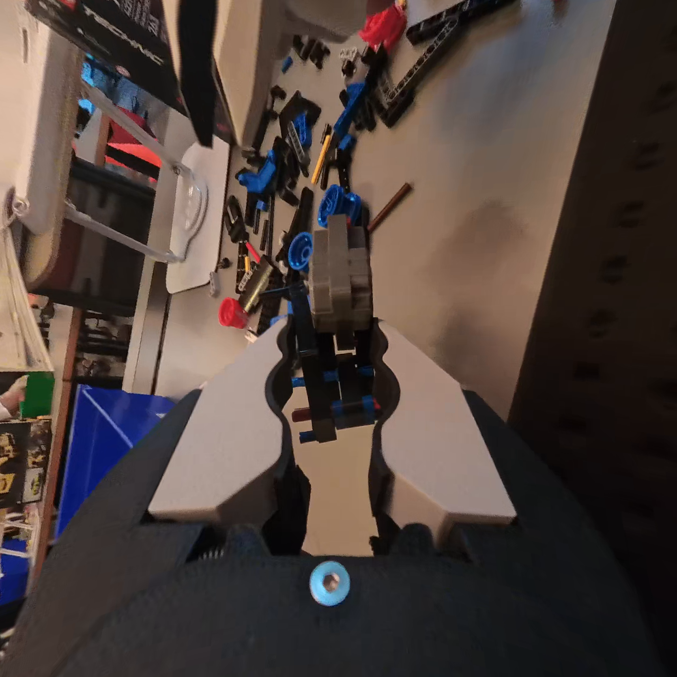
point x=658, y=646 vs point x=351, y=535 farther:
point x=351, y=535
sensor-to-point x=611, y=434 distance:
124 mm
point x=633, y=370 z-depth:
123 mm
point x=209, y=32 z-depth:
138 mm
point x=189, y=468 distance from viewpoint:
69 mm
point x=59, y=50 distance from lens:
329 mm
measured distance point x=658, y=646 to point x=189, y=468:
164 mm
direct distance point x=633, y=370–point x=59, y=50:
520 mm
